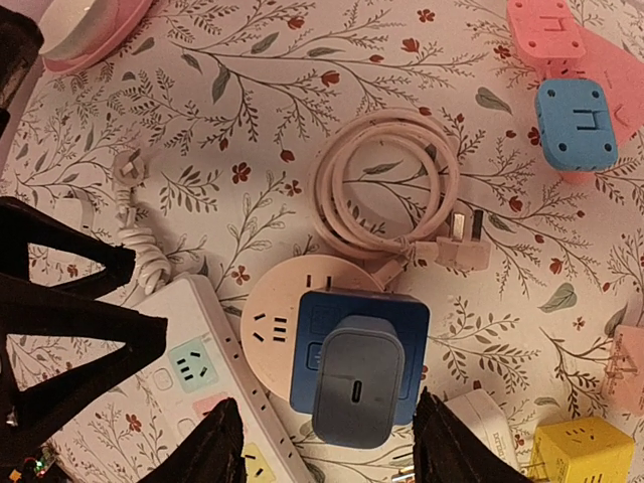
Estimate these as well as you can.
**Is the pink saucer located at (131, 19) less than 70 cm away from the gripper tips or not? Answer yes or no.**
yes

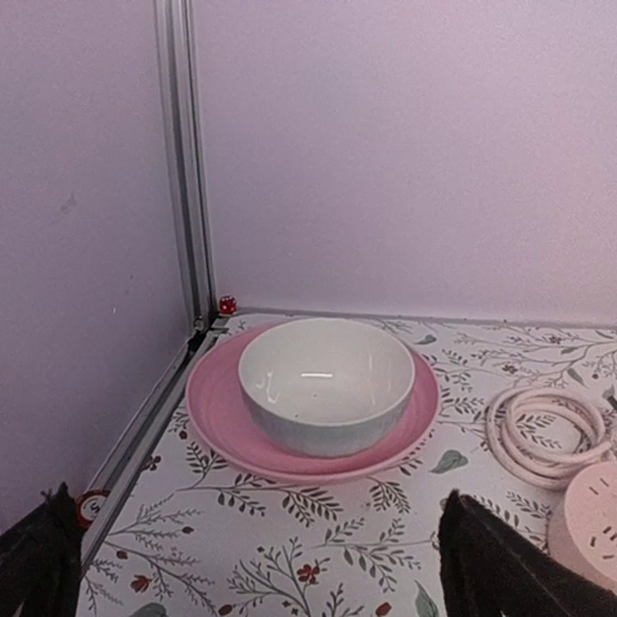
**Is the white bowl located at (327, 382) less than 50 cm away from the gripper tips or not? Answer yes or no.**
yes

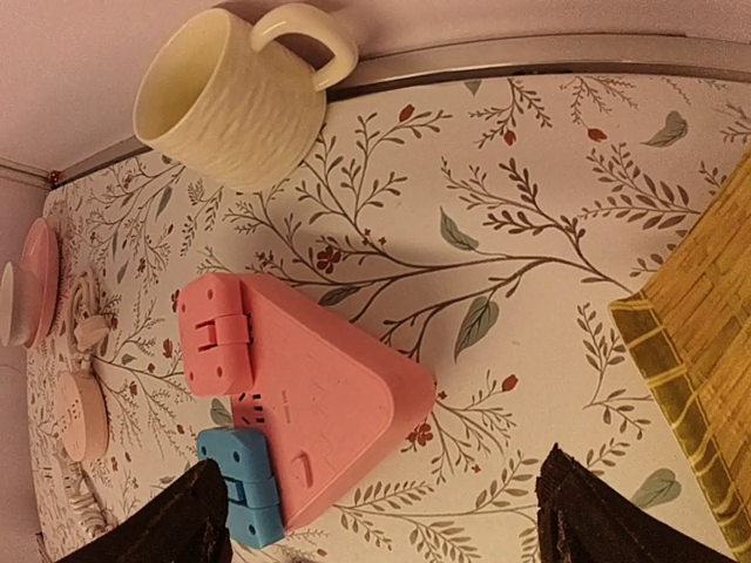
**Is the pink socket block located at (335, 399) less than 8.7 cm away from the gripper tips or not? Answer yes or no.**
yes

